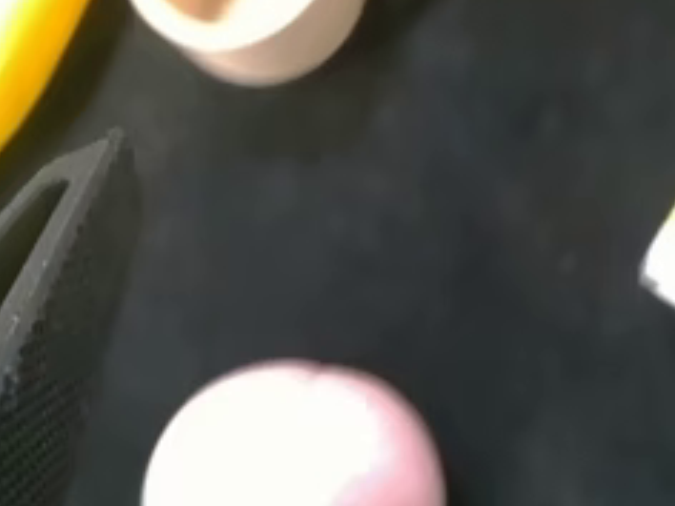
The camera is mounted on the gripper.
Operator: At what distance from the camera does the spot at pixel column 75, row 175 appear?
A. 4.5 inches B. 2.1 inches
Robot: A. 4.5 inches
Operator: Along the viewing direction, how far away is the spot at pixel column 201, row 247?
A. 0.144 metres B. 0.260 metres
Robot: B. 0.260 metres
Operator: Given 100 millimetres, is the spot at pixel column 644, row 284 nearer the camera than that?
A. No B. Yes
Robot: A. No
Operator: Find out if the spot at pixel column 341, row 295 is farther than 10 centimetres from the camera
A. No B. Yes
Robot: B. Yes
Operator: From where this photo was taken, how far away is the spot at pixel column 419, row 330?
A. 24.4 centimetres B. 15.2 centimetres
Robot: A. 24.4 centimetres
